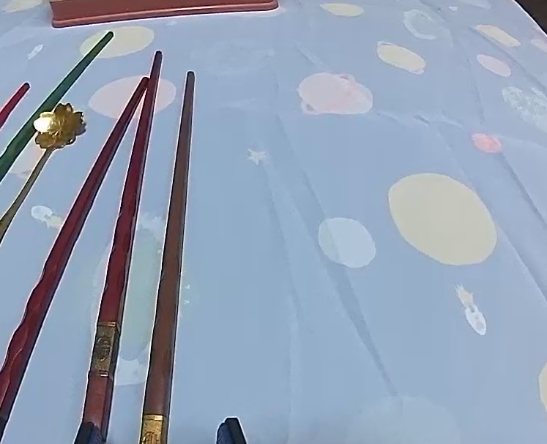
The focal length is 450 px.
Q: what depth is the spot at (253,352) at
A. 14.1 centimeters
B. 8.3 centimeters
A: A.
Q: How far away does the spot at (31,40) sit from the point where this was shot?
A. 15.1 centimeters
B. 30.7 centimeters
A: B.
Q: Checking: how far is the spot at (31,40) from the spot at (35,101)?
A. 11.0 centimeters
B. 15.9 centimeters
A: A.
